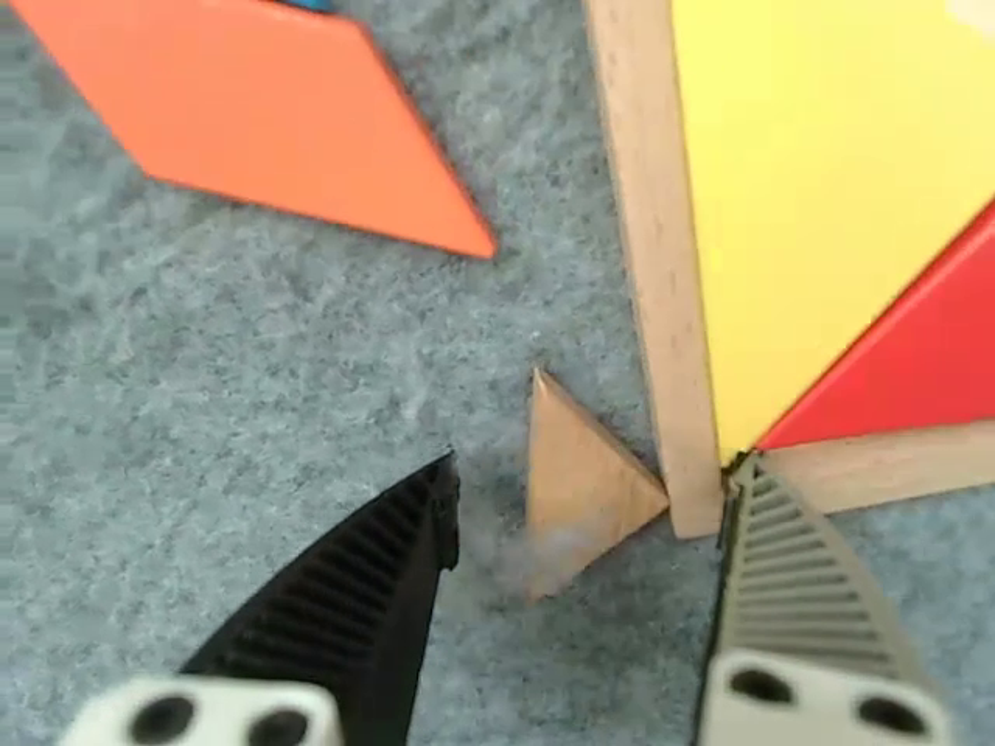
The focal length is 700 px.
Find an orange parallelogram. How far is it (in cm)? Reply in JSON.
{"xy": [266, 109], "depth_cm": 8.9}
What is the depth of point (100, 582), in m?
0.135
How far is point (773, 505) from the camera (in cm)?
10.3
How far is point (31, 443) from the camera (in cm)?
12.1
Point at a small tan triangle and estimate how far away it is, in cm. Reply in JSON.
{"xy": [579, 484], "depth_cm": 11.6}
